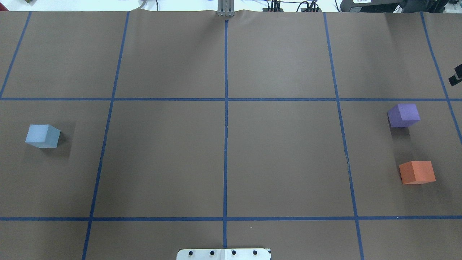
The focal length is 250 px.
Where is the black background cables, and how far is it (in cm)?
(275, 4), 113.1 cm
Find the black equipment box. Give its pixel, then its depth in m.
(428, 6), 1.148 m
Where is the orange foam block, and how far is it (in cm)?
(412, 172), 76.1 cm
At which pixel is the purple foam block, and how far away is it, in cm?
(400, 115), 82.0 cm
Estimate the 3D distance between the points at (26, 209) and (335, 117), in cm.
102.6
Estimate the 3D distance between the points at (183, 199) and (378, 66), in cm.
85.8
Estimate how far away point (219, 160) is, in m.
0.823
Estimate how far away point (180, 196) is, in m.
0.781
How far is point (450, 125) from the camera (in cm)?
87.6
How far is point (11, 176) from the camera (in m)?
0.789
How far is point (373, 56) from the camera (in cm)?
97.8
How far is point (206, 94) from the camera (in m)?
0.908
